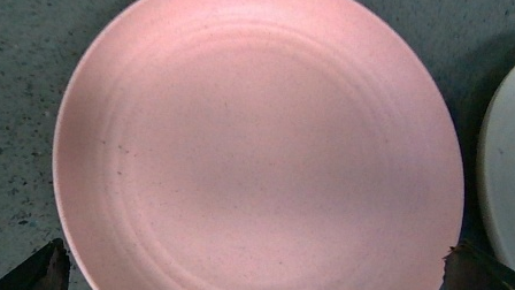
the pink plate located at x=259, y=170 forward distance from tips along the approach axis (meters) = 0.148
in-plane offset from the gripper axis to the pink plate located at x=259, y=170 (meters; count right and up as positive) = [+0.017, -0.067]
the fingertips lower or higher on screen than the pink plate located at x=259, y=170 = lower
